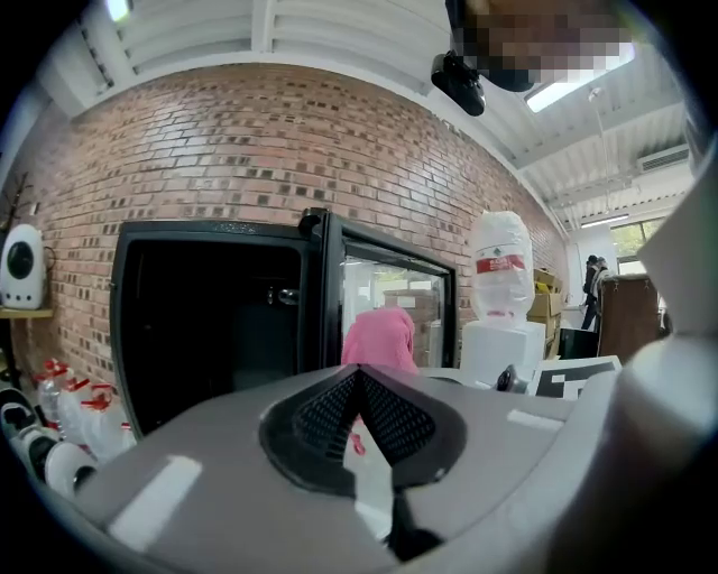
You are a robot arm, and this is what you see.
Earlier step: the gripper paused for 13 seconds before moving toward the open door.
Input: Which is nearer in depth, the spot at pixel (293,229) or the bottle @ (502,270)?
Output: spot at pixel (293,229)
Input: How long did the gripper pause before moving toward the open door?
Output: It paused for 13 seconds.
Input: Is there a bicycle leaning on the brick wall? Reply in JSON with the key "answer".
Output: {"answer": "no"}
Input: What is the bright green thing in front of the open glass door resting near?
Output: The thing in front of the glass door is pink, not green.
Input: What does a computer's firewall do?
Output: Filters network traffic
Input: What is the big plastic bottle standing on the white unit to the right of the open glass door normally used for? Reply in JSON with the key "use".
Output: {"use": "holding drinking water for a dispenser"}
